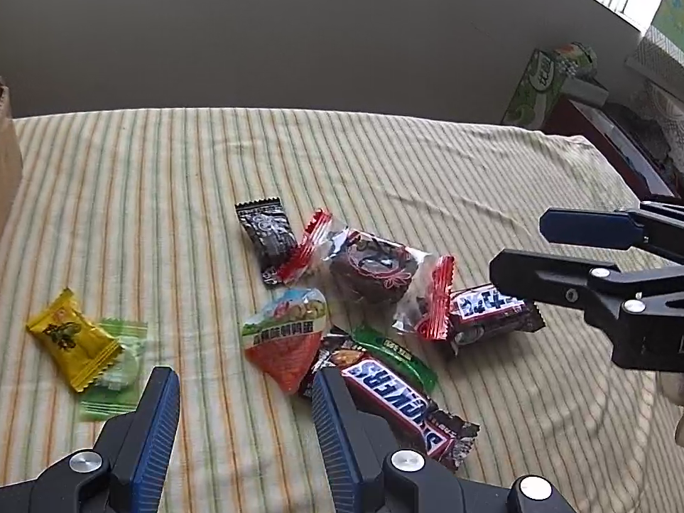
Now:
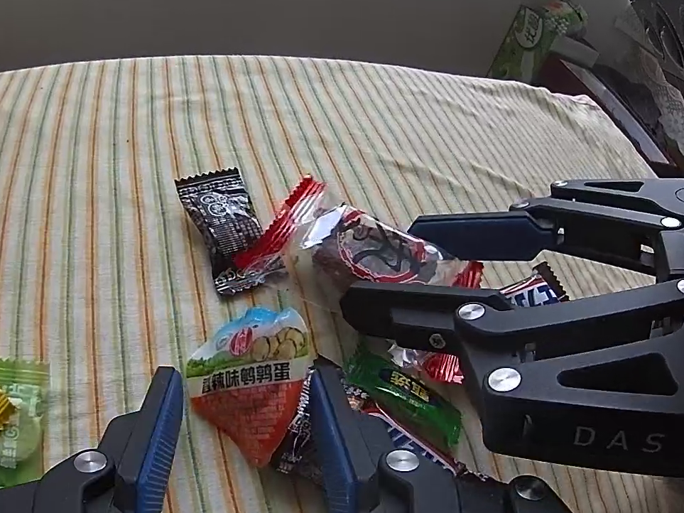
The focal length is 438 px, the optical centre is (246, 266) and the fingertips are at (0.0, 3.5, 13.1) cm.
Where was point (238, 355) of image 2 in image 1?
[279, 317]
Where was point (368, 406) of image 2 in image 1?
[366, 355]
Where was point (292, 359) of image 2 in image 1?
[315, 319]
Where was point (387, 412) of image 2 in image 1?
[381, 362]
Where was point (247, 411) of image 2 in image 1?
[284, 353]
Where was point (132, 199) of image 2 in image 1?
[202, 217]
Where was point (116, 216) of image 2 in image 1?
[190, 228]
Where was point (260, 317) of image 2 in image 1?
[294, 295]
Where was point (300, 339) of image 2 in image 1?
[321, 307]
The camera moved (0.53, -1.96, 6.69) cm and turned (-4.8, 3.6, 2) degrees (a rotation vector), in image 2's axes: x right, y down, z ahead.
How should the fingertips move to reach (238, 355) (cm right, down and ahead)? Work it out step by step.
In image 1: (279, 317)
Lens distortion: small
Corrected for the turn = (279, 317) rotated by (4.8, -3.6, -2) degrees = (252, 279)
Parallax in y = 279 - 355 = -76 px
Pixels from centre = 279 - 266 = 13 px
Depth = (focal length · move down - pixels from centre · move ahead) / parallax = (438 · (-1.96) - 13 · 6.69) / (-76) = (-858.48 - 86.97) / (-76) = -945.45 / (-76) = 12.4 cm
Right of the camera = (x - centre x) · depth / focal length = (238 - 246) · 12.4 / 438 = -0.2 cm
Down from the camera = (y - centre y) · depth / focal length = (355 - 266) · 12.4 / 438 = 2.5 cm
Offset = (right, down, depth) - fingertips = (-0.2, 2.5, 12.4) - (0.0, 3.5, 13.1) = (-0.2, -1.0, -0.7) cm
If I closed now, would that point be between the fingertips? maybe
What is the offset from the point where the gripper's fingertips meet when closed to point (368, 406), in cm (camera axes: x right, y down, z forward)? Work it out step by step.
In image 1: (366, 355)
Lens distortion: small
Corrected for the turn = (366, 355) rotated by (4.8, -3.6, -2) degrees = (338, 313)
Parallax in y = 313 - 406 = -93 px
Pixels from centre = 313 - 266 = 47 px
Depth = (focal length · move down - pixels from centre · move ahead) / parallax = (438 · (-1.96) - 47 · 6.69) / (-93) = (-858.48 - 314.43) / (-93) = -1172.91 / (-93) = 12.6 cm
Right of the camera ≈ 3.7 cm
Down from the camera ≈ 4.3 cm
Offset = (right, down, depth) - fingertips = (3.7, 4.3, 12.6) - (0.0, 3.5, 13.1) = (3.7, 0.8, -0.5) cm
If I closed now, would that point be between the fingertips? maybe
